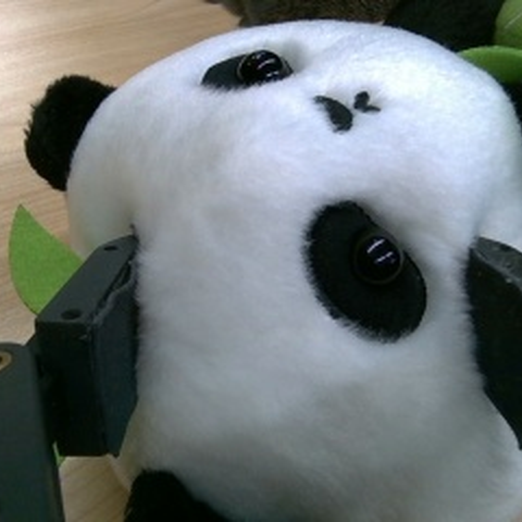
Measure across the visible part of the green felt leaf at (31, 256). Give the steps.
Physical span ≈ 1.9 cm
Opposite edges: (11, 279), (52, 234)
Span in the image = sqrt((52 - 11)^2 + (279 - 234)^2) = 61 px
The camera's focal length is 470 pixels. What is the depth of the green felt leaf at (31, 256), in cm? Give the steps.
Depth = focal length * physical span / span in the image = 470 * 1.9 / 61 = 14.6 cm
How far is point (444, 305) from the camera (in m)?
0.08
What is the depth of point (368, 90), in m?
0.08
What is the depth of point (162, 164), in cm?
8.6
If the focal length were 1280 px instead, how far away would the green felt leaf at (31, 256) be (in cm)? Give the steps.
Depth = focal length * physical span / span in the image = 1280 * 1.9 / 61 = 39.9 cm
